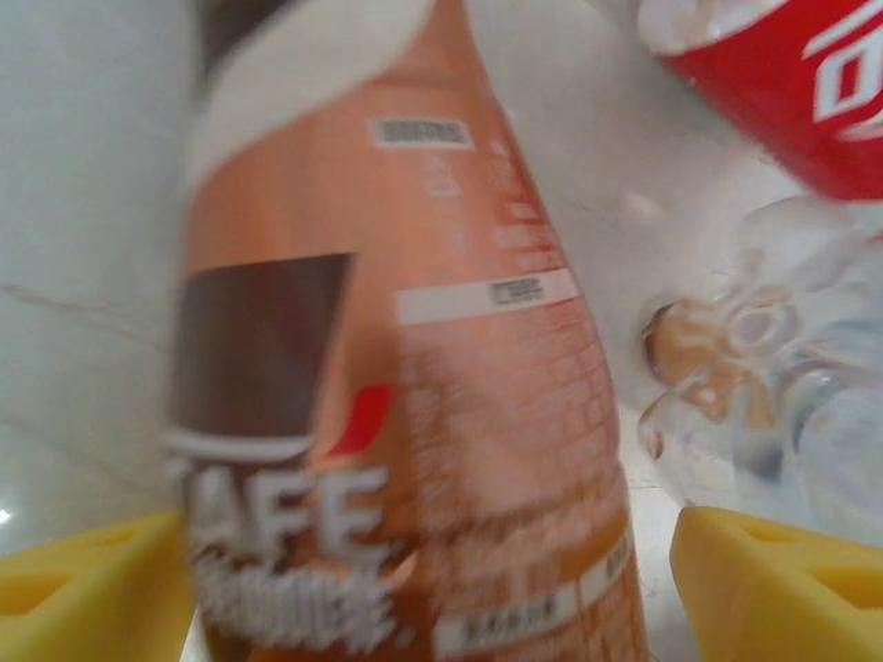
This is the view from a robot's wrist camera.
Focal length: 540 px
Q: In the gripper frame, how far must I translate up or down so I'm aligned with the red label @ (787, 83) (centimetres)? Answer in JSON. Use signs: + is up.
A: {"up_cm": 7}
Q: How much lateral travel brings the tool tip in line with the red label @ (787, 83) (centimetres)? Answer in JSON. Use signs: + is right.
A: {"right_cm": 5}
